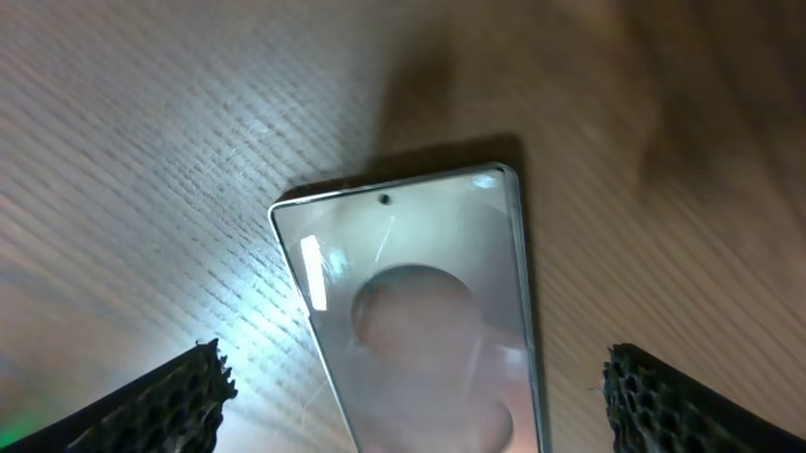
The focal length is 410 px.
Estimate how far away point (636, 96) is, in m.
0.119
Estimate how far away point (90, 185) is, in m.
0.140
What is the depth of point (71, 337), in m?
0.169
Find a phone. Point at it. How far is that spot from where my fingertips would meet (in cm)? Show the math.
Where the fingertips would meet: at (402, 371), depth ≈ 9.5 cm
Phone: at (404, 251), depth ≈ 13.4 cm
Ahead = object depth − fingertip depth = 13.4 − 9.5 = 3.9 cm
Right of the fingertips ≈ 0.0 cm
Down from the fingertips ≈ -2.6 cm
Distance = √(ahead² + right² + down²) = √(3.9² + 0.0² + (-2.6)²) = 4.7 cm
